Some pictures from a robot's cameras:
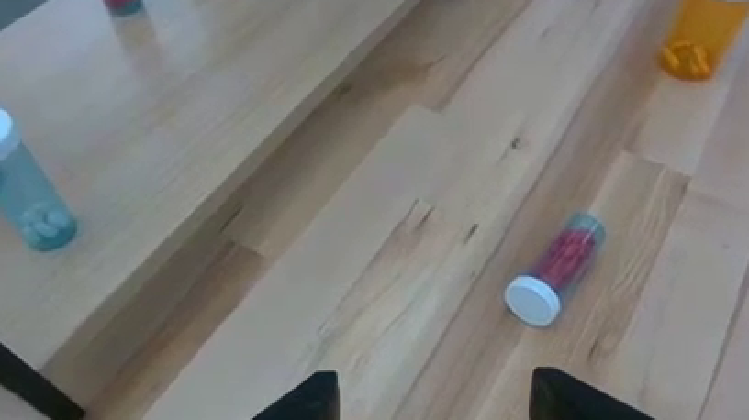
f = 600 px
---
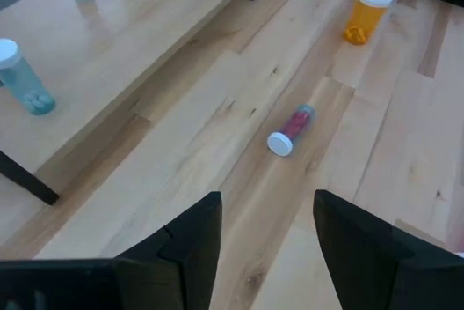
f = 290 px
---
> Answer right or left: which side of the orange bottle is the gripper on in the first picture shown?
left
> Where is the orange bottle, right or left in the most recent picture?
right
